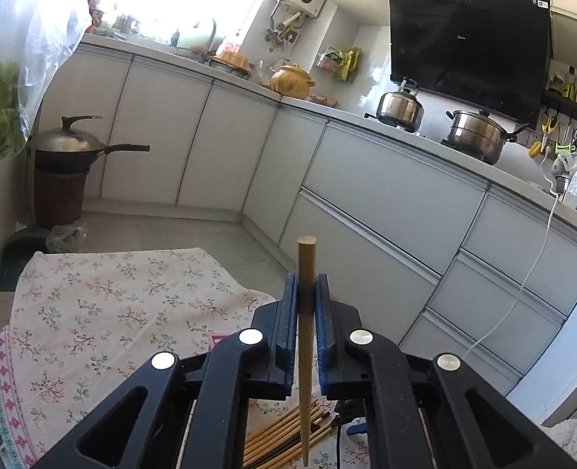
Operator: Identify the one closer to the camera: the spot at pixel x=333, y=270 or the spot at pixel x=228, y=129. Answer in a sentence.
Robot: When the spot at pixel x=333, y=270 and the spot at pixel x=228, y=129 are compared by distance to the camera, the closer is the spot at pixel x=333, y=270.
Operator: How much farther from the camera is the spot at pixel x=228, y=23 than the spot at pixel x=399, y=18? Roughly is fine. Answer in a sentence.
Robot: Subtracting the depth of the spot at pixel x=399, y=18 from that of the spot at pixel x=228, y=23 gives 0.4 metres.
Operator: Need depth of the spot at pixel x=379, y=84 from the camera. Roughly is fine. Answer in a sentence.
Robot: From the look of it, the spot at pixel x=379, y=84 is 1.5 metres from the camera.
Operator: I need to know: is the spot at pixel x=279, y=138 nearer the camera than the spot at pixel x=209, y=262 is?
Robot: nope
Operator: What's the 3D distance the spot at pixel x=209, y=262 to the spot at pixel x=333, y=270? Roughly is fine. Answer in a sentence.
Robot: The spot at pixel x=209, y=262 and the spot at pixel x=333, y=270 are 0.6 metres apart.
